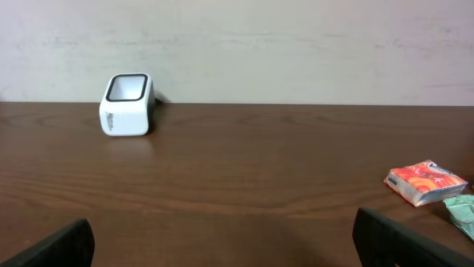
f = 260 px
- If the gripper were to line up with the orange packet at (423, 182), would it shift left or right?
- right
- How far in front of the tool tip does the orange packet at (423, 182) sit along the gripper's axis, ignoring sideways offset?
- 19.8 cm
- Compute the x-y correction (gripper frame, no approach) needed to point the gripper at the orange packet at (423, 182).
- 25.5 cm right, 10.6 cm down
